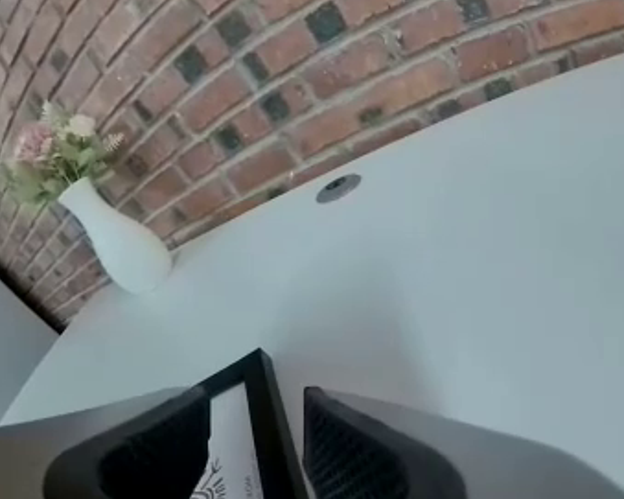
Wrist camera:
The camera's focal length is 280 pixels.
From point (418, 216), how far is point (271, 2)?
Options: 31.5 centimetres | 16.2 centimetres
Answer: 31.5 centimetres
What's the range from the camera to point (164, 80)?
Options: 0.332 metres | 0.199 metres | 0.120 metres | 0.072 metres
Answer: 0.332 metres
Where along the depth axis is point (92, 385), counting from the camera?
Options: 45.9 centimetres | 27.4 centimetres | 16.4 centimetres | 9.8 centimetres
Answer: 27.4 centimetres
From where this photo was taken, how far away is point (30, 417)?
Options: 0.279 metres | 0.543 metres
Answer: 0.279 metres
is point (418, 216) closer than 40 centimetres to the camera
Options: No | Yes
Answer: Yes
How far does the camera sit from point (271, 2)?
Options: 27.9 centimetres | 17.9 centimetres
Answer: 27.9 centimetres
